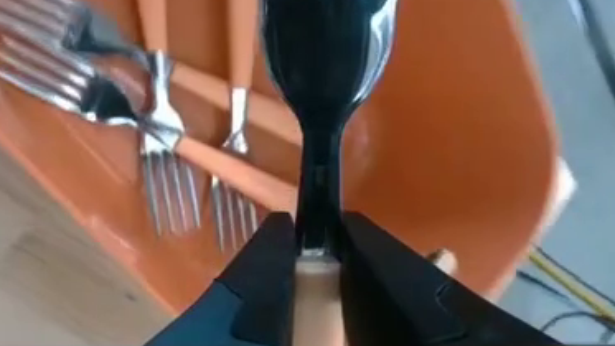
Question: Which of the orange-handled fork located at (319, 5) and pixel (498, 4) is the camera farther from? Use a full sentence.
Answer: Of the orange-handled fork located at (319, 5) and pixel (498, 4), the one farther from the camera is pixel (498, 4).

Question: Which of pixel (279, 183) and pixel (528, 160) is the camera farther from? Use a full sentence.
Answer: Of pixel (279, 183) and pixel (528, 160), the one farther from the camera is pixel (279, 183).

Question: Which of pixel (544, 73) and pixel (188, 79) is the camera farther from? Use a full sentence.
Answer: Of pixel (544, 73) and pixel (188, 79), the one farther from the camera is pixel (544, 73).

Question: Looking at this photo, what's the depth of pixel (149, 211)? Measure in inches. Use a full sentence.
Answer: Judging by eye, pixel (149, 211) is 11.3 in from the camera.

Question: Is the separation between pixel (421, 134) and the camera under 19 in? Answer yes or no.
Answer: yes

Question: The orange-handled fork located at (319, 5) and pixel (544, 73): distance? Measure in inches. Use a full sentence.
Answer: The vector from the orange-handled fork located at (319, 5) to pixel (544, 73) has a length of 71.5 in.

